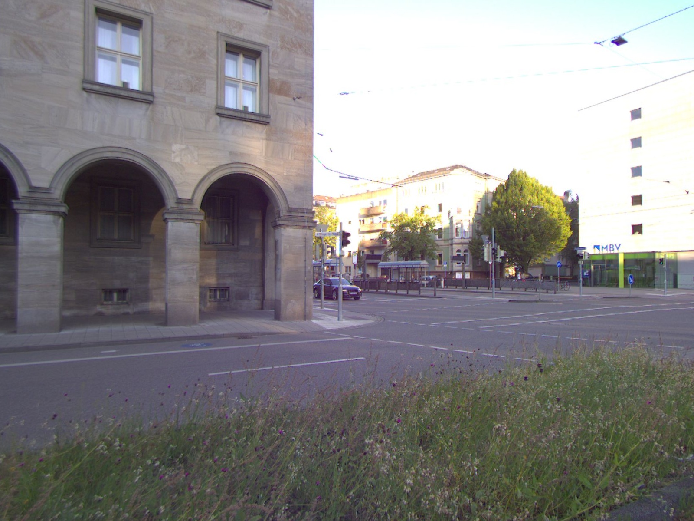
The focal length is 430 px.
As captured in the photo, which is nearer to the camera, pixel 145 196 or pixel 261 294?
pixel 145 196

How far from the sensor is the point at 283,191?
14.9 meters

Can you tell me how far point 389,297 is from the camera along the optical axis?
27303mm

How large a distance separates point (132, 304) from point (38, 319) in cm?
415

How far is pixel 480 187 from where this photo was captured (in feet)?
219

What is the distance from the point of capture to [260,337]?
11.2 metres

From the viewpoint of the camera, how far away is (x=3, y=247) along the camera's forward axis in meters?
13.9

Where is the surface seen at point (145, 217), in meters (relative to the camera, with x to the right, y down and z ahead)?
(-7.43, -1.52, 15.92)

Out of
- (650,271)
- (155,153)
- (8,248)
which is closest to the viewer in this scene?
(155,153)

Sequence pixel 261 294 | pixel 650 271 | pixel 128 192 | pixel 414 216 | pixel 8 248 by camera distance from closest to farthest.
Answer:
1. pixel 8 248
2. pixel 128 192
3. pixel 261 294
4. pixel 650 271
5. pixel 414 216

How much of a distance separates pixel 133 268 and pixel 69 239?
7.12 ft

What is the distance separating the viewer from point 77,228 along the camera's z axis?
48.9 ft

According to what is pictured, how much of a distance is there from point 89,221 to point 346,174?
65.8ft

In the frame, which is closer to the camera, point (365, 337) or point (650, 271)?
point (365, 337)

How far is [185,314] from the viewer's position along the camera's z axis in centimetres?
1329

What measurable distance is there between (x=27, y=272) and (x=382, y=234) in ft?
180

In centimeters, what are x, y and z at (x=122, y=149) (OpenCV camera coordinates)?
(-647, -307, 1249)

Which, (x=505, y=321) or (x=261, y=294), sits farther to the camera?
(x=261, y=294)

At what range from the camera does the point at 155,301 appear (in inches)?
631

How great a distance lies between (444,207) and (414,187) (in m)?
6.79

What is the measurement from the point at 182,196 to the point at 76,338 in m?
4.92

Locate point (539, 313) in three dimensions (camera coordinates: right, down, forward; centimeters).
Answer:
(761, 201, 1667)

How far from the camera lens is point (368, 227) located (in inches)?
3006
